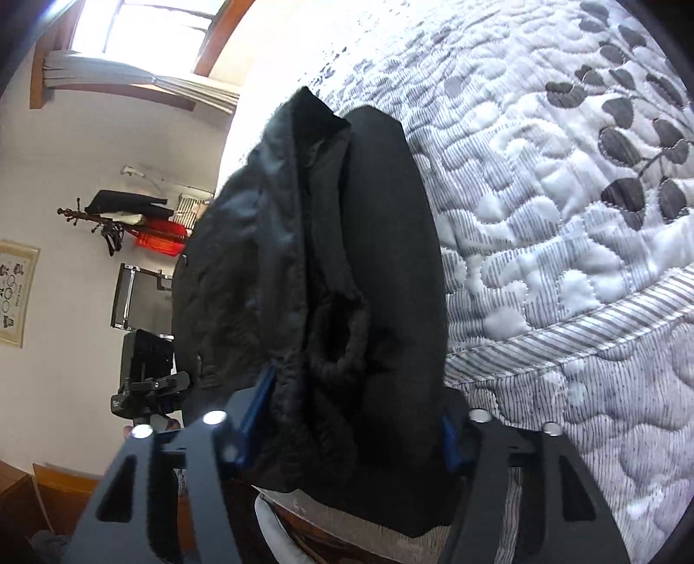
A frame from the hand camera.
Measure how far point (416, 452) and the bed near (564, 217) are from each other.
~112 millimeters

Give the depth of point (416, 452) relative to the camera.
Point (416, 452) sits about 86 millimeters away.

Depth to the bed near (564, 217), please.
It's roughly 79 millimeters from the lens.

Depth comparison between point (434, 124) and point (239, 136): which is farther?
Point (239, 136) is the farther one.

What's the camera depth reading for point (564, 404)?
Looks like 72 millimeters.

